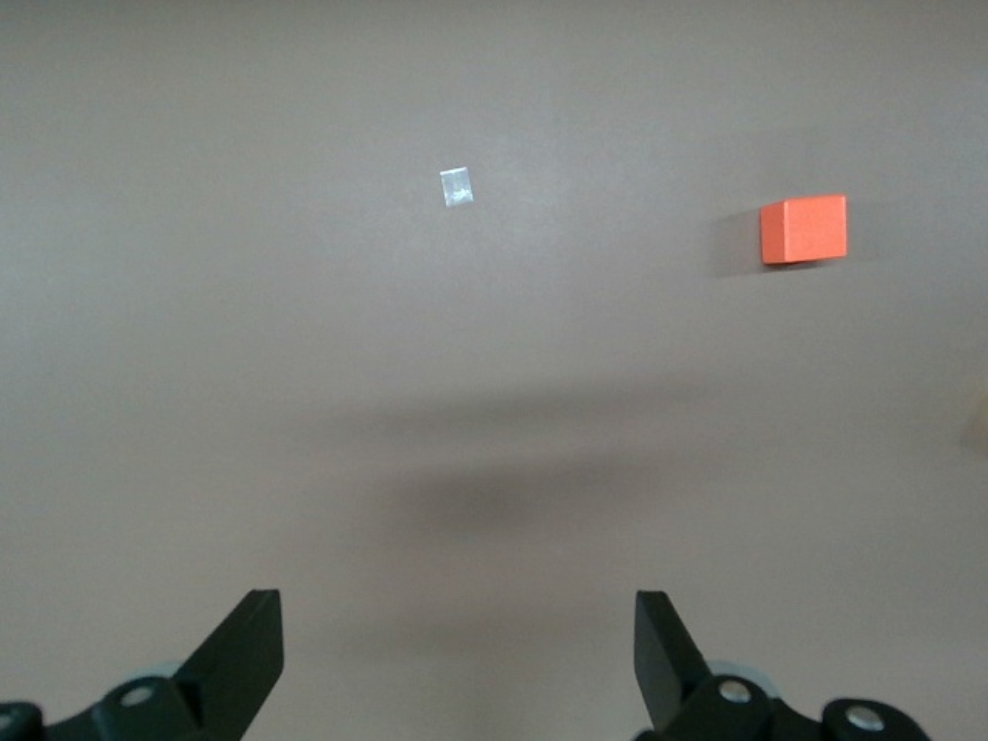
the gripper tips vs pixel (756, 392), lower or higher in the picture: lower
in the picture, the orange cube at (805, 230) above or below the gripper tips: above
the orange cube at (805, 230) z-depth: 19.0in
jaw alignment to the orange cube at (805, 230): 10.2in to the right, then 6.0in up
